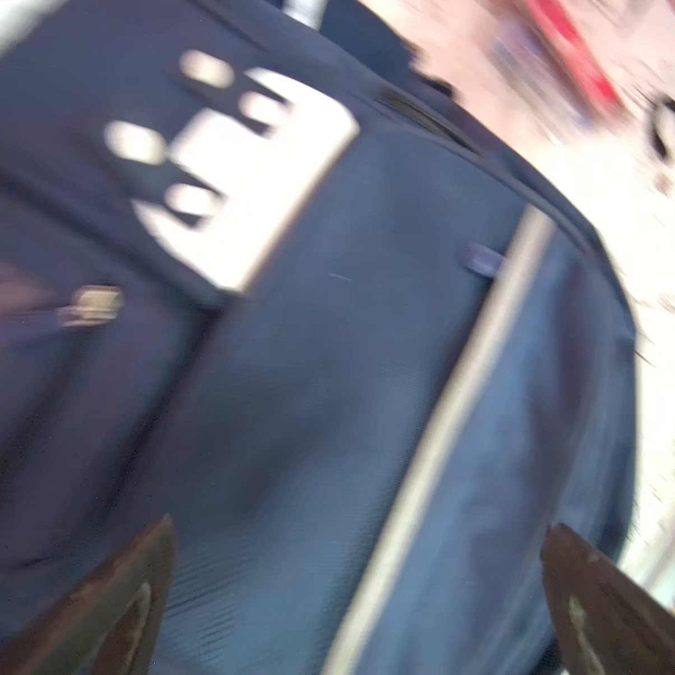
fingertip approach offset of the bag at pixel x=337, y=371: 82 millimetres
